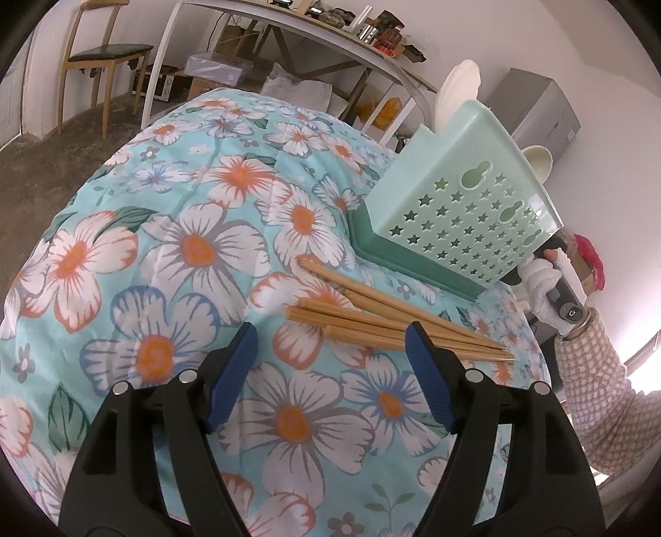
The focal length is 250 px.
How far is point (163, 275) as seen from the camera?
0.305 ft

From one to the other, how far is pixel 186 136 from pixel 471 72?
0.229 metres

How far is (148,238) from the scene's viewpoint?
0.307 feet

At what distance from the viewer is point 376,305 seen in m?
0.158

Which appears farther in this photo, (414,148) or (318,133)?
(318,133)

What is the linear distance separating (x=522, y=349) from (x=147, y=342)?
1.232ft

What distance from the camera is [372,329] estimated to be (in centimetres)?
13.8

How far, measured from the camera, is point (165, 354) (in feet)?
0.256

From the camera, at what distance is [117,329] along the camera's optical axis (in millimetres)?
70

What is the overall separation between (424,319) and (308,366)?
0.104 metres

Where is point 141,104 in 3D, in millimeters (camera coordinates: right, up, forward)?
(-1127, 936, 955)

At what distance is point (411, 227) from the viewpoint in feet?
0.587

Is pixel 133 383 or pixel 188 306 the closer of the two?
pixel 133 383

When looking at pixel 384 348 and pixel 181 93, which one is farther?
pixel 181 93

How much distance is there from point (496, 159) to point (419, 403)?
0.161 metres

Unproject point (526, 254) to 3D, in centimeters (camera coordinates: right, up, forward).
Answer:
(20.4, 0.9, 21.1)

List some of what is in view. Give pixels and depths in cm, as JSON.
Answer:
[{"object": "wooden chopsticks", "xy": [384, 320], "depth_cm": 14.4}, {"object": "mint utensil caddy", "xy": [467, 207], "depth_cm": 16.5}, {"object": "floral tablecloth", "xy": [174, 256], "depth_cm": 9.8}]

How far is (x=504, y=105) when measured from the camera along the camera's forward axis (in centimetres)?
143.4
